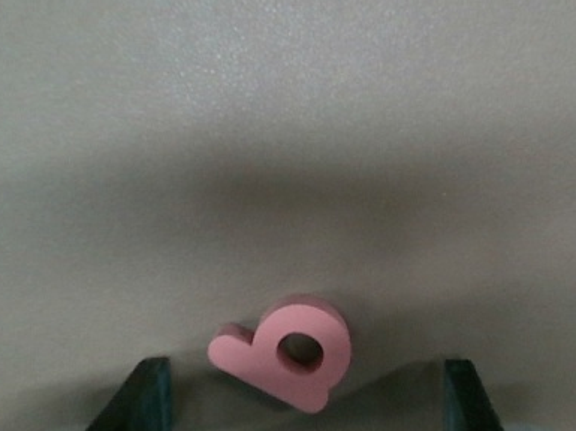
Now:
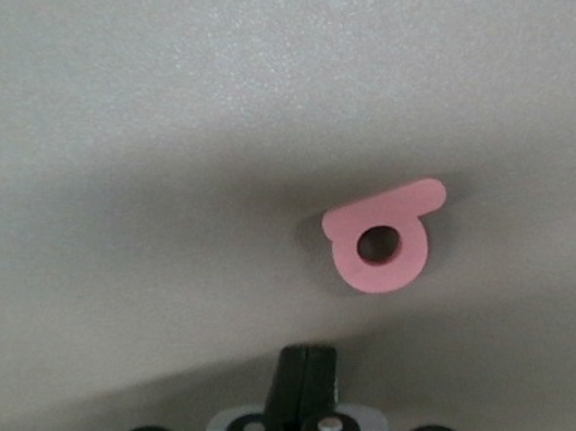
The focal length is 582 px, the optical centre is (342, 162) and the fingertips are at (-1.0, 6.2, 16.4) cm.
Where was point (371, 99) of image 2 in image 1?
[325, 86]
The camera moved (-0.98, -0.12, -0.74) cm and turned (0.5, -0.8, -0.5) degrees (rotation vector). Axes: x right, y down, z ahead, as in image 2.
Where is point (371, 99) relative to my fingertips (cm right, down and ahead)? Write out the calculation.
Match in image 1: (325, 86)
Lens distortion: small
Without the rotation = (325, 86) rotated by (-0.5, 0.8, 0.5) degrees = (334, 91)
Parallax in x = 334 - 371 = -37 px
Pixels from centre = 334 - 342 = -8 px
Depth = (focal length * move right - pixels from centre * move ahead) / parallax = (582 * (-0.98) - (-8) * (-0.74)) / (-37) = (-570.36 - 5.92) / (-37) = -576.28 / (-37) = 15.6 cm
Right of the camera = (x - centre x) * depth / focal length = (371 - 342) * 15.6 / 582 = 0.8 cm
Down from the camera = (y - centre y) * depth / focal length = (99 - 162) * 15.6 / 582 = -1.7 cm
From the fingertips = (right, down, depth) - fingertips = (0.8, -1.7, 15.6) - (-1.0, 6.2, 16.4) = (1.8, -7.9, -0.8) cm
If I closed now, would that point be between the fingertips? no
